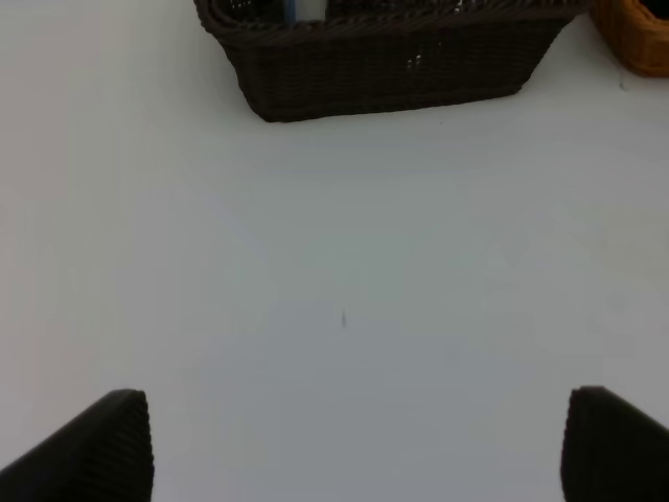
Query: How far is the dark brown basket near (382,54) laterally from where the fingertips are? I need it in millimetres. Format: JSON Use signs: + is right.
Result: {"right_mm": 31}
Query: Determine the vertical component, in the gripper camera image, of the dark brown basket near (382,54)'s offset from the gripper's pointing line. I need it in millimetres. Format: JSON Positive means up.
Result: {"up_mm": 26}
Query: Camera-to-dark brown basket near (382,54) range? I need it in millimetres. Format: JSON
Result: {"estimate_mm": 481}
